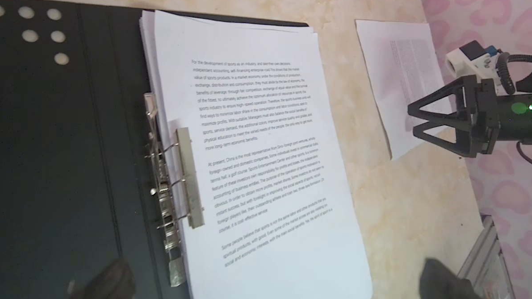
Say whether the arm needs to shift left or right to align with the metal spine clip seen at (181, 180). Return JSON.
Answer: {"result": "left"}
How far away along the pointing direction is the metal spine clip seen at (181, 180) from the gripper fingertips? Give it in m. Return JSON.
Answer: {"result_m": 0.112}
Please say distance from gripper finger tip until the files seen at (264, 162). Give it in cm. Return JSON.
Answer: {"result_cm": 20.0}
